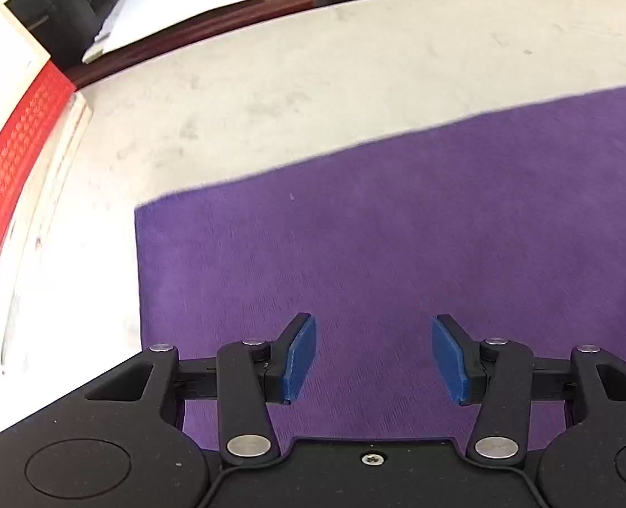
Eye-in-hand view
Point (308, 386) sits 190 millimetres from the camera.
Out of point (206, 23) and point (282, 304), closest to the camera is point (282, 304).
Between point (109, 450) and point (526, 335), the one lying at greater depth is point (526, 335).
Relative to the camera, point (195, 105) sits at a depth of 310 millimetres.
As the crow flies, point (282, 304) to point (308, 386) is 44 millimetres.
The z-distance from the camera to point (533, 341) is 170 millimetres.
